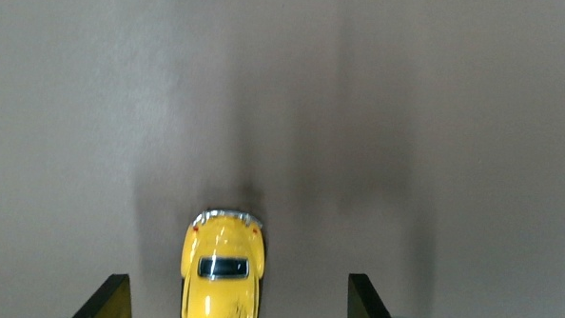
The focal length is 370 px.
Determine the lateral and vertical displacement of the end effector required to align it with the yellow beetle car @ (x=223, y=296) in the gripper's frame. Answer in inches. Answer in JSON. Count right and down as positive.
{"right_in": -0.4, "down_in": 0.6}
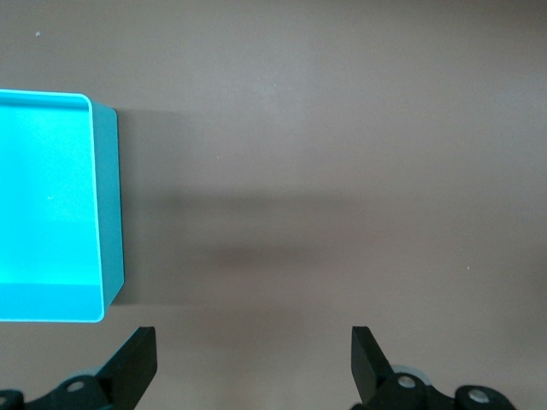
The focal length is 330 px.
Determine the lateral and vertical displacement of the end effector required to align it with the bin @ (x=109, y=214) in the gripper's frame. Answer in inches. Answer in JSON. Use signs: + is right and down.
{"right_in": -9.5, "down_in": -0.9}
